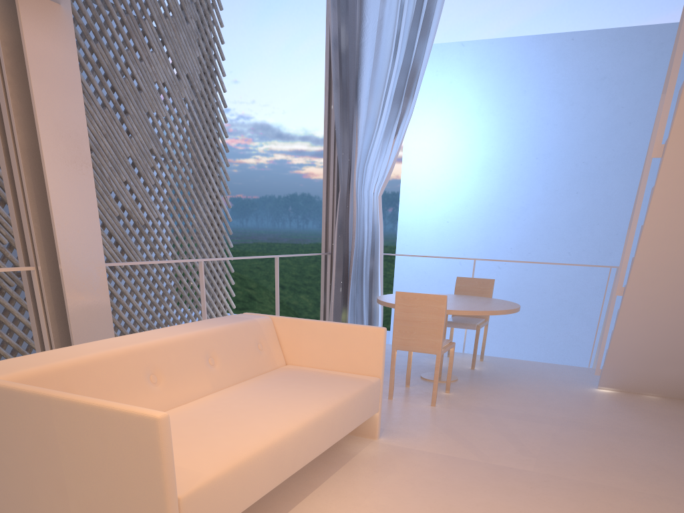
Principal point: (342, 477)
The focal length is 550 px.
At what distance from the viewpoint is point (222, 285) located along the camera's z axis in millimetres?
5176

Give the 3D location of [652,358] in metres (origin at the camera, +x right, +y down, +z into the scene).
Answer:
(1.20, -0.46, 2.12)

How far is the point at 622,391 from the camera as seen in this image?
241cm

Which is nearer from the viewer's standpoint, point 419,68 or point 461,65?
point 419,68

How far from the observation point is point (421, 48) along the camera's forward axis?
252cm

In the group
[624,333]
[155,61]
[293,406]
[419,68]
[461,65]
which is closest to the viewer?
[293,406]

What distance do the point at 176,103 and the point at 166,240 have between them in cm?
99

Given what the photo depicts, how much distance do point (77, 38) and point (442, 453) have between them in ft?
11.5

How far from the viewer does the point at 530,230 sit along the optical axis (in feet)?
26.5

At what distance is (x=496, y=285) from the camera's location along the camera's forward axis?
28.0ft

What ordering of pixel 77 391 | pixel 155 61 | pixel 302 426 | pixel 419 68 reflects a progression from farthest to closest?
pixel 155 61 → pixel 419 68 → pixel 302 426 → pixel 77 391

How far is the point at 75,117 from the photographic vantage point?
1.39 m

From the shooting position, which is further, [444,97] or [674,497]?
[444,97]

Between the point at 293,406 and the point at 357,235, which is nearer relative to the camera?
the point at 293,406

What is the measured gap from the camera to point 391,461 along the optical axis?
1.59m

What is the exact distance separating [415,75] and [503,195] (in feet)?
20.5

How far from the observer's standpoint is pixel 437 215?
8.51 meters

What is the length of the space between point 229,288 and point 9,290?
99.0 inches

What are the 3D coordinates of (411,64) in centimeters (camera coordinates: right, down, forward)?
(33, -194, 259)

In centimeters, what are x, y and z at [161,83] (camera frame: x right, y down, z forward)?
(-130, -285, 397)

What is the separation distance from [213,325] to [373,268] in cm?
169

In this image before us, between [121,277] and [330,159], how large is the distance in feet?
6.19

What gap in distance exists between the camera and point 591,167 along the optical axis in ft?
24.6
